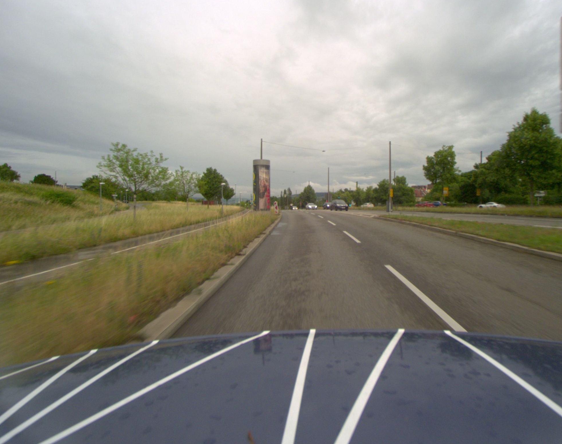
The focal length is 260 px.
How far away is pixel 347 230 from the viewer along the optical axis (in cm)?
1244

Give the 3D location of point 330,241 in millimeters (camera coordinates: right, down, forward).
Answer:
(1863, 706, 9524)

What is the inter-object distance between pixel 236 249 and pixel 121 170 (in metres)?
13.6

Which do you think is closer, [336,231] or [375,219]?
[336,231]

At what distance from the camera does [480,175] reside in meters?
44.0

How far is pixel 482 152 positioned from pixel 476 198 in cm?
912

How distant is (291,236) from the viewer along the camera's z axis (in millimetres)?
11294

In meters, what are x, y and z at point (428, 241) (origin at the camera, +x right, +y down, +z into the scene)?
(5.03, 0.68, 8.43)

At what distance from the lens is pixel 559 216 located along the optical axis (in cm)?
1799

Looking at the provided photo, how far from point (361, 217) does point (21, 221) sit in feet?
80.5

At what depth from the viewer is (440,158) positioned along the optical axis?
102 feet

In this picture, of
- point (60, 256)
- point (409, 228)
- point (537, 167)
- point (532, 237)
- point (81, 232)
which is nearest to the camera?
point (532, 237)

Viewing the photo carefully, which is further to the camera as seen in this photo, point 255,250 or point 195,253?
point 255,250

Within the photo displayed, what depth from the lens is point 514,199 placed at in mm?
39973

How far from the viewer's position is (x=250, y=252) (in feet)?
25.9

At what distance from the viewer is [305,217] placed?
2241 centimetres

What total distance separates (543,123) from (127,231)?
33.4 meters

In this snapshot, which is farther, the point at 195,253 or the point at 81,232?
the point at 81,232

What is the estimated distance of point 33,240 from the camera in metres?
10.6

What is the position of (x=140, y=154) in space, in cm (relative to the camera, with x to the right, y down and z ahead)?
(-888, -438, 1785)

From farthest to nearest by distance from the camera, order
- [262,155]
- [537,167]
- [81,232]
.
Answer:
[262,155], [537,167], [81,232]

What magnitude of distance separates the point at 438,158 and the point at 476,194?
27317 mm

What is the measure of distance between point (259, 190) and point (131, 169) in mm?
8848
